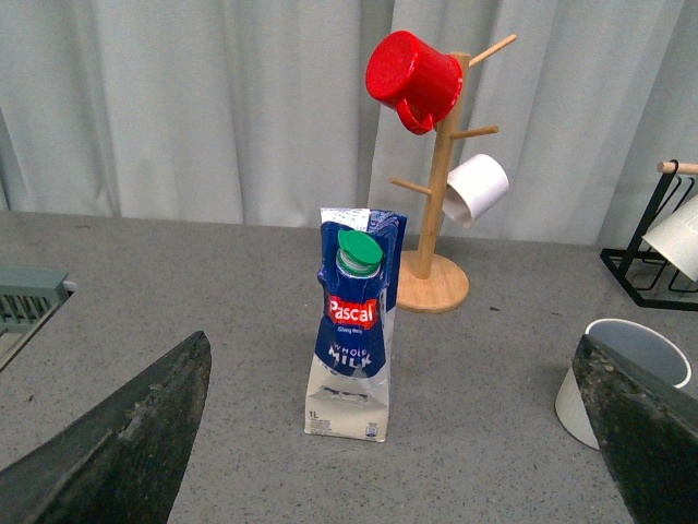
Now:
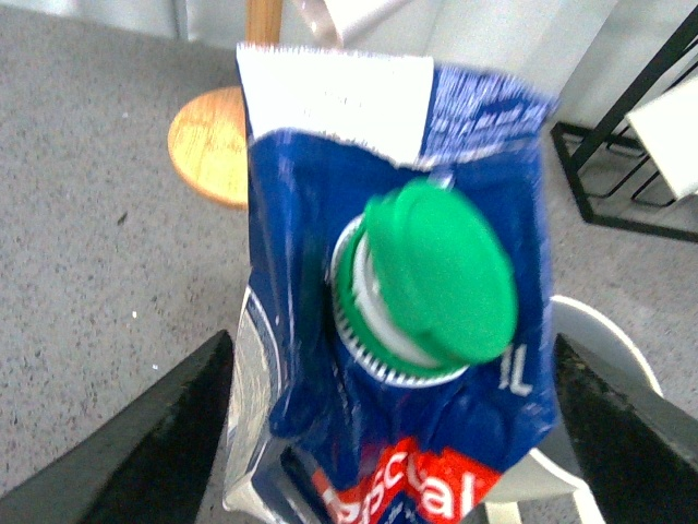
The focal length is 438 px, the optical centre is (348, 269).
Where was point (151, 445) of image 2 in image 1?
on the gripper
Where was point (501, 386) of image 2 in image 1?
moved
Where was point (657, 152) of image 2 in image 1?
[667, 254]
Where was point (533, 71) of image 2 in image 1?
[577, 221]
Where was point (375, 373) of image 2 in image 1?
moved
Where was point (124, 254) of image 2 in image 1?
hidden
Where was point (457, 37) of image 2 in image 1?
[524, 209]
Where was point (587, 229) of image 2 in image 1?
[642, 310]
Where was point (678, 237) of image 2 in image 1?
out of view
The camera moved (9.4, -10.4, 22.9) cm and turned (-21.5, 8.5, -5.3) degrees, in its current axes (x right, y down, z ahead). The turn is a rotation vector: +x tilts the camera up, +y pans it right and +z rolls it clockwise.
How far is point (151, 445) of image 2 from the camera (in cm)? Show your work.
Same point in image 1: it moves with the camera, so can't triangulate
Depth ≈ 6.7 cm
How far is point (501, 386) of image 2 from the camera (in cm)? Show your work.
Same point in image 1: it moved, so can't triangulate
Depth ≈ 7.3 cm
